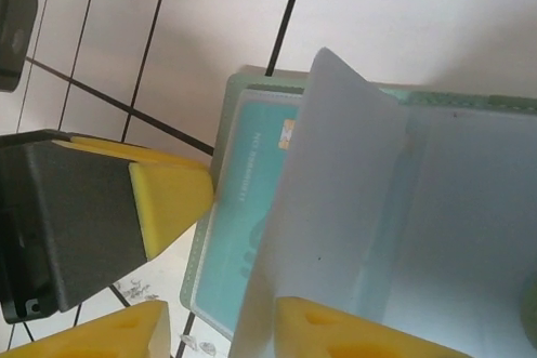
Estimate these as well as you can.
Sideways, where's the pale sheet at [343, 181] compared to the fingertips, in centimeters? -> Right by 3.2 centimeters
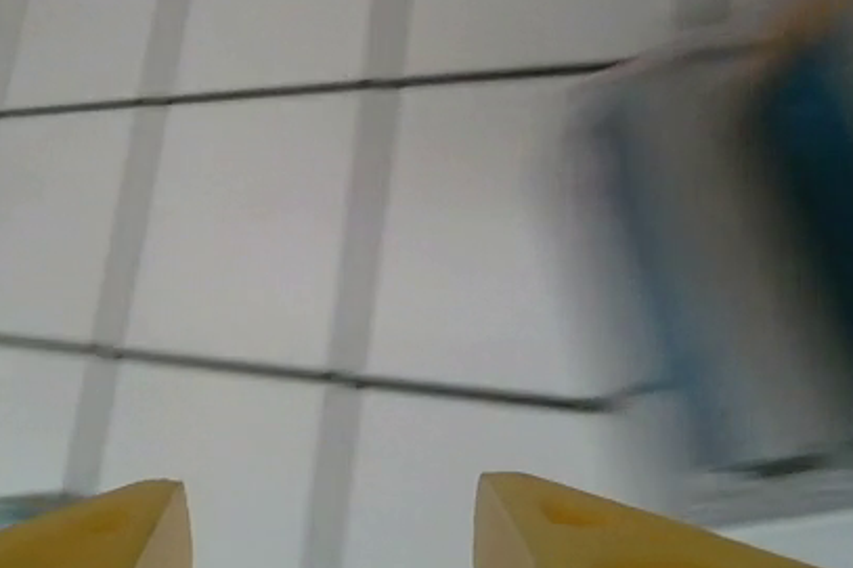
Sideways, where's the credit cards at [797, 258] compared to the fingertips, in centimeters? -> Right by 10.0 centimeters
